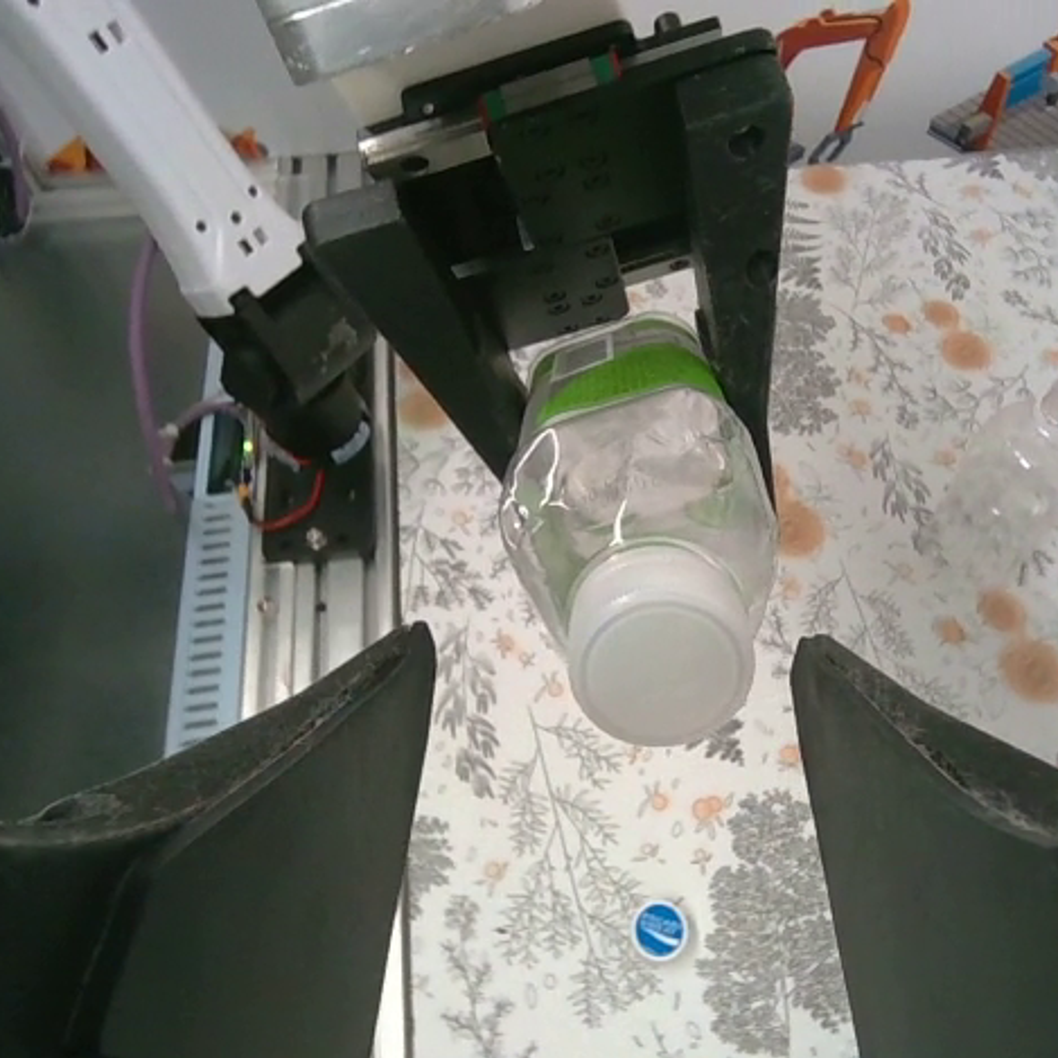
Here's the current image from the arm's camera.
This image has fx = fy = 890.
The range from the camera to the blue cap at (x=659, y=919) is 449 mm.
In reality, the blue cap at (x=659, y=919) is 29 mm wide.
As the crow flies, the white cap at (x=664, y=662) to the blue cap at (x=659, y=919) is 348 mm.
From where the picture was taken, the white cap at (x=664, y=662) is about 147 mm away.
